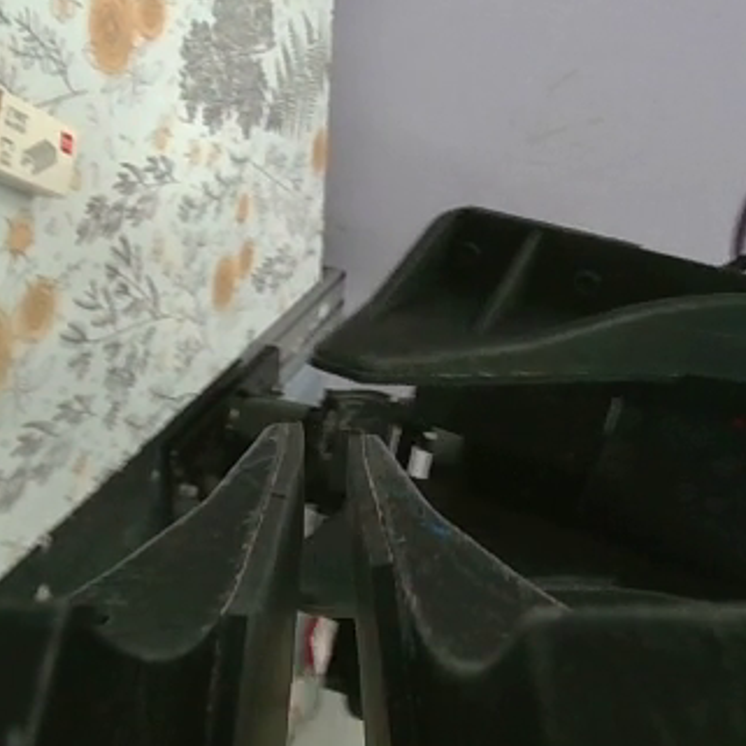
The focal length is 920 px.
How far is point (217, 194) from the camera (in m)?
0.59
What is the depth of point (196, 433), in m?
0.60
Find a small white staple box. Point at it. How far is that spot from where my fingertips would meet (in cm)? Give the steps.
Where the fingertips would meet: at (324, 448), depth ≈ 14.9 cm
Small white staple box: at (12, 142), depth ≈ 35.2 cm
Ahead = object depth − fingertip depth = 35.2 − 14.9 = 20.3 cm
Right of the fingertips ≈ -12.3 cm
Down from the fingertips ≈ -9.4 cm
Distance = √(ahead² + right² + down²) = √(20.3² + (-12.3)² + (-9.4)²) = 25.5 cm
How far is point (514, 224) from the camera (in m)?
0.22
